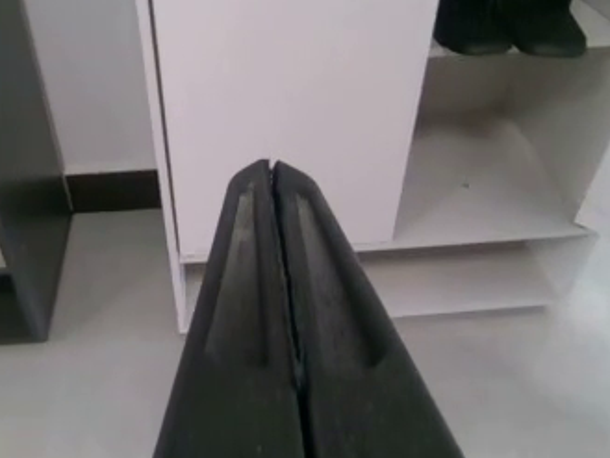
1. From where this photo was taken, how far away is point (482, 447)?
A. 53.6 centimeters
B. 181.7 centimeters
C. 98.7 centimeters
A. 53.6 centimeters
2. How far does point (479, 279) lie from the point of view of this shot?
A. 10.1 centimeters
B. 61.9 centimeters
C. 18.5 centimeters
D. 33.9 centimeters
B. 61.9 centimeters
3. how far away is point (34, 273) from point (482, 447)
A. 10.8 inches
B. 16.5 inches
B. 16.5 inches
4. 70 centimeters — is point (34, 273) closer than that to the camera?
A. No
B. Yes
B. Yes
